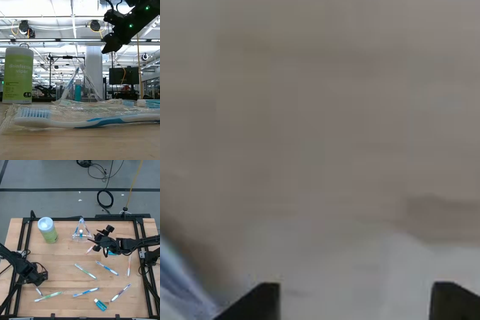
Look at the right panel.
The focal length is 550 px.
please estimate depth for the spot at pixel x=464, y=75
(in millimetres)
~111 mm

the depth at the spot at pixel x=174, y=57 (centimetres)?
~10.5 cm

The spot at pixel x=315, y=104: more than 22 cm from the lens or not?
no

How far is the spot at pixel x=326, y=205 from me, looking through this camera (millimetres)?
~122 mm

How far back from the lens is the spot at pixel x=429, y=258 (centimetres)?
~13.0 cm

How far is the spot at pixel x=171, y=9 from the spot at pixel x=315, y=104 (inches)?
~1.3 in

